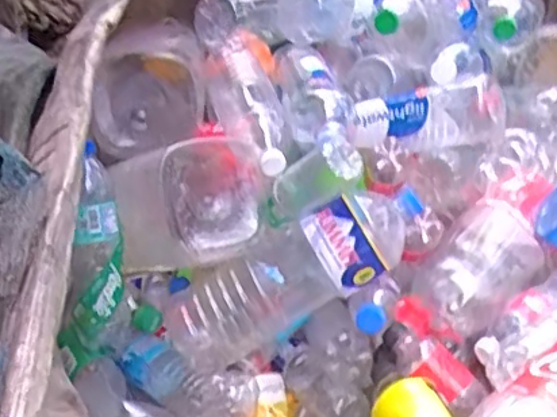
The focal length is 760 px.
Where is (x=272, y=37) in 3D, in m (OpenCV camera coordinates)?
(-0.009, -0.246, 1.087)

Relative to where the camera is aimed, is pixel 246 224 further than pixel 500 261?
No

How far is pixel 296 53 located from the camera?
3.380ft

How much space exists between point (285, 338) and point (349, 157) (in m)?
0.244

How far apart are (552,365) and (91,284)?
1.477ft

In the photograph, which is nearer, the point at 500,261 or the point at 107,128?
the point at 500,261

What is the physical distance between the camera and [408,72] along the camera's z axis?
40.40 inches

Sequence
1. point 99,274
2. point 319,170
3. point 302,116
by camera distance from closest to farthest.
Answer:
point 99,274 < point 319,170 < point 302,116

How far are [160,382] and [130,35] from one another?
43.5 centimetres

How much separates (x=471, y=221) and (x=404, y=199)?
13.2 cm

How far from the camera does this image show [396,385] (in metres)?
0.758

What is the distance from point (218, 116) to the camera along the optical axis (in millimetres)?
1030

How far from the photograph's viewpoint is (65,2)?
1.969m

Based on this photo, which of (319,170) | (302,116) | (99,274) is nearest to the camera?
(99,274)

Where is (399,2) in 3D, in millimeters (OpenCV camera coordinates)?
(158, -270, 992)

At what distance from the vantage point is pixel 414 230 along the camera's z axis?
885mm

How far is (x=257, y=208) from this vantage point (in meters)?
0.830

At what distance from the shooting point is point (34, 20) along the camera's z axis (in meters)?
1.726

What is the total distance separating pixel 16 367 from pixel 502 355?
479 millimetres

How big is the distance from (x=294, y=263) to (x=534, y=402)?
12.91 inches

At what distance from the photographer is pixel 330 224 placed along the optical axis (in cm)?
81.4

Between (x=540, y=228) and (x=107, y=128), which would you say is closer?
(x=540, y=228)

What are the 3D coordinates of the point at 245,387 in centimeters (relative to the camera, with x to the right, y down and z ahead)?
(-3.7, 20.0, 84.1)
